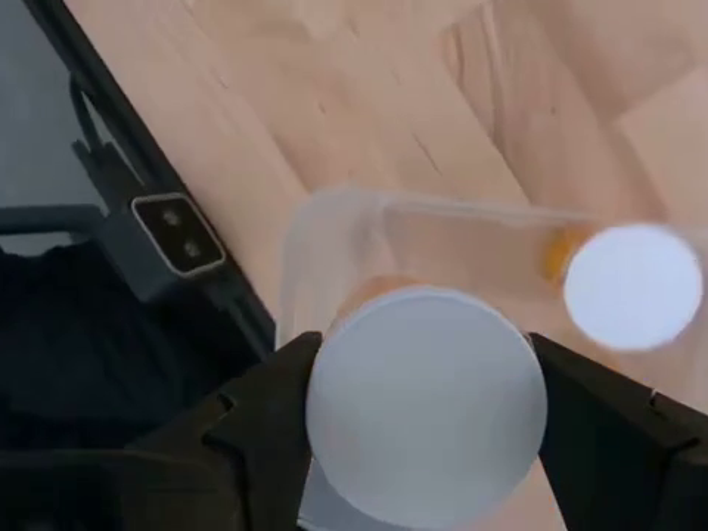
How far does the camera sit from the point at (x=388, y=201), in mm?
251 millimetres.

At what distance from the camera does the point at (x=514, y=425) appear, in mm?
92 millimetres.

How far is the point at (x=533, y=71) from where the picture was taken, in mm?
224 millimetres.

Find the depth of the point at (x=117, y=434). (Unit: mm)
311 millimetres.

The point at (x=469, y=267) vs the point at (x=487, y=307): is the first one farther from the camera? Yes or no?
Yes.

